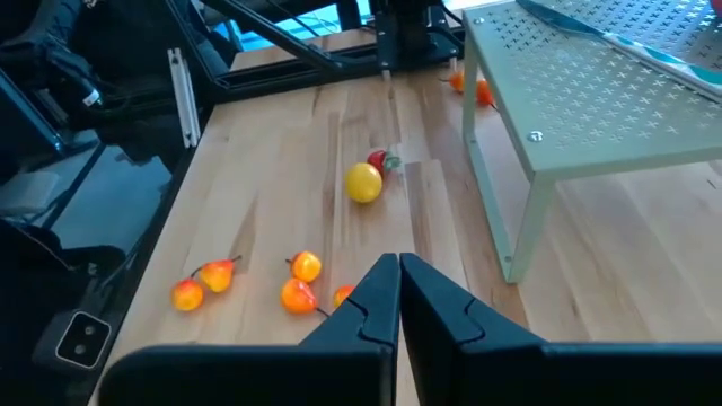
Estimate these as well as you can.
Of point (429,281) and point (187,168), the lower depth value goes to point (429,281).
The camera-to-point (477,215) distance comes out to 15.2 inches.
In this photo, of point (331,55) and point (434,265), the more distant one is point (331,55).
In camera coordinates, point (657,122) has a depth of 8.6 inches.
